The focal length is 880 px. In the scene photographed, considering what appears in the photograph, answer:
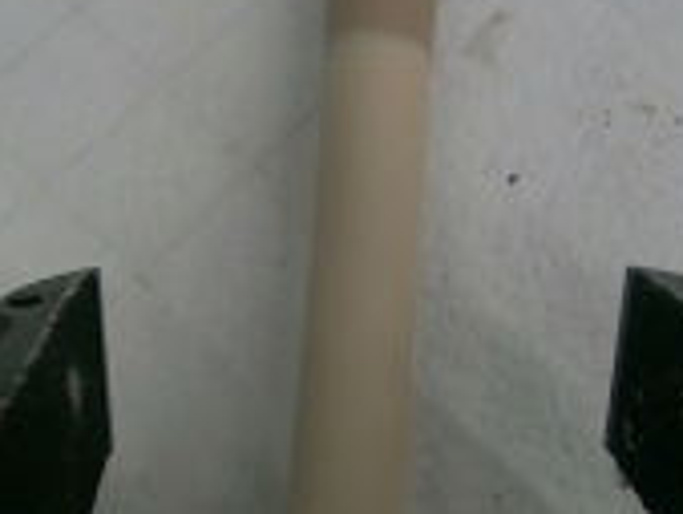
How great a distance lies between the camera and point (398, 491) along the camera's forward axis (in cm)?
9.7

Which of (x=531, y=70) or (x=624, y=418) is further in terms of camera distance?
(x=531, y=70)

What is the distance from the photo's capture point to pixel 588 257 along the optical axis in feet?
0.415

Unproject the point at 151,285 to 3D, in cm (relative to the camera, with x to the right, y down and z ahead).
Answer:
(-2.7, 0.4, 12.1)

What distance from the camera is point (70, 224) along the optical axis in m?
0.123

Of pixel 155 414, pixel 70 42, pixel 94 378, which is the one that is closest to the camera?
pixel 94 378

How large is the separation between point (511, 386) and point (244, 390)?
0.036 meters

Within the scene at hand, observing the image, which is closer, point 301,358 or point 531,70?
point 301,358

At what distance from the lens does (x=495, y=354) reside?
0.120 meters

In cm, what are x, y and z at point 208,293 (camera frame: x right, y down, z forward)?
(-1.9, 0.5, 12.1)

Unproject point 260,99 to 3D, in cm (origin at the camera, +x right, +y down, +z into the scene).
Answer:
(-1.2, -2.3, 13.2)

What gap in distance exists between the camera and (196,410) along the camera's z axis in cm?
11.4

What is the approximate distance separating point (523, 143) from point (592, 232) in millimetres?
17

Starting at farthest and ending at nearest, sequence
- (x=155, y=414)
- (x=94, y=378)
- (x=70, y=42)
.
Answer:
(x=70, y=42), (x=155, y=414), (x=94, y=378)

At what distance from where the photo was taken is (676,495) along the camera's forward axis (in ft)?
0.281

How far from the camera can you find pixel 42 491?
0.239 ft

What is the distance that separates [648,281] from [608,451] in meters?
0.034

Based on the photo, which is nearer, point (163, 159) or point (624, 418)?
point (624, 418)

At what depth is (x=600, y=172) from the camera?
0.432ft

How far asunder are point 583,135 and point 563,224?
15 millimetres

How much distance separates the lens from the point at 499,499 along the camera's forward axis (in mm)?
113

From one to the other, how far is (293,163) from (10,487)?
72 mm
